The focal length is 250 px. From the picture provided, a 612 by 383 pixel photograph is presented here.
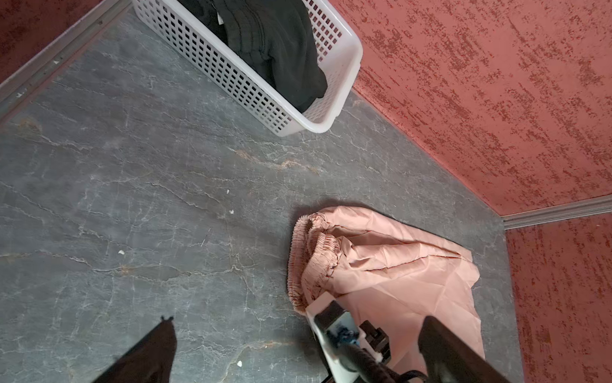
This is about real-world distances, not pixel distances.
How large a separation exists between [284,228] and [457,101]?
508 mm

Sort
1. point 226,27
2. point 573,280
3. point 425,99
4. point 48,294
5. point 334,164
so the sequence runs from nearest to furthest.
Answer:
point 48,294 < point 226,27 < point 334,164 < point 425,99 < point 573,280

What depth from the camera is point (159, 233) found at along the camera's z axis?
0.986ft

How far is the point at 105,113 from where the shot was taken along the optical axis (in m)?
0.304

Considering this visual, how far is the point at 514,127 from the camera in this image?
0.616m

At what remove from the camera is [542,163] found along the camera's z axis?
2.242ft

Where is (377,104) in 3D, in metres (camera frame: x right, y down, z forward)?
(0.185, -0.212, 0.651)

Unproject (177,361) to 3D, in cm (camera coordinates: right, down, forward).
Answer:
(-14.5, 17.9, 27.6)

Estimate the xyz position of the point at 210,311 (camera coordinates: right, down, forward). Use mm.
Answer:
(-121, 141, 308)

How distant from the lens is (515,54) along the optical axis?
0.487m

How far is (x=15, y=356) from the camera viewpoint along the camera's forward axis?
0.212 m

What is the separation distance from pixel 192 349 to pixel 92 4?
47.8 centimetres

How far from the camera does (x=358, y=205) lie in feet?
1.662

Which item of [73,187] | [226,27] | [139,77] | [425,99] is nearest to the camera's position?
[73,187]

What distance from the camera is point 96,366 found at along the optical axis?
9.39 inches

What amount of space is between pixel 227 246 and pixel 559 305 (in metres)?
0.939

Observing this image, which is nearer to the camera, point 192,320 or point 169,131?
point 192,320

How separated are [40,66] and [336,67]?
17.28 inches

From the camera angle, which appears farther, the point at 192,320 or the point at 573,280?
the point at 573,280

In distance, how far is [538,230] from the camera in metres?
0.840

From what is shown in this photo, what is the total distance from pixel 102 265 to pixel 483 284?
0.834 meters

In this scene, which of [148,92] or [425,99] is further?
[425,99]

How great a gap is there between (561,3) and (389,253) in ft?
1.544
